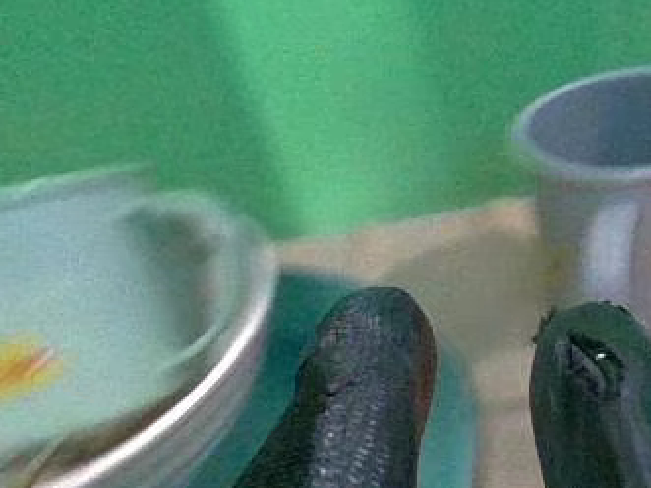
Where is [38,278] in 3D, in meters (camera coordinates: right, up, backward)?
(-0.084, -0.010, -0.247)

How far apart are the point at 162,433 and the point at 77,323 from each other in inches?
2.15

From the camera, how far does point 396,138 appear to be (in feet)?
1.28

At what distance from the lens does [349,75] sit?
0.38 m

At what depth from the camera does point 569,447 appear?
0.251ft

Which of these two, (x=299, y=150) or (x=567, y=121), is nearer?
(x=567, y=121)

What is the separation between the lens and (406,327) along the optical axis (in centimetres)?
8.5

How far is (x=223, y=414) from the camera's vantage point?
9.42 inches

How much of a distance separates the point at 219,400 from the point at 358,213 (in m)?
0.20

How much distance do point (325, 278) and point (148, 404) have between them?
0.09m

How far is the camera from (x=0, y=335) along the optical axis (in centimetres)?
24.7

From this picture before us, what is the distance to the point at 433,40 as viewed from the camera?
1.185 feet

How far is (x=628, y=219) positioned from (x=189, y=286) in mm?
142

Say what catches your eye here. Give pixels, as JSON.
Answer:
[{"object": "teal plate", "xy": [449, 445]}]

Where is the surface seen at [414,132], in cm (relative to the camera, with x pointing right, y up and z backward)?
(4.3, 5.4, -38.6)

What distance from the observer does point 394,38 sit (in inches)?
14.29

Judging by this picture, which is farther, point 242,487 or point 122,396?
point 122,396
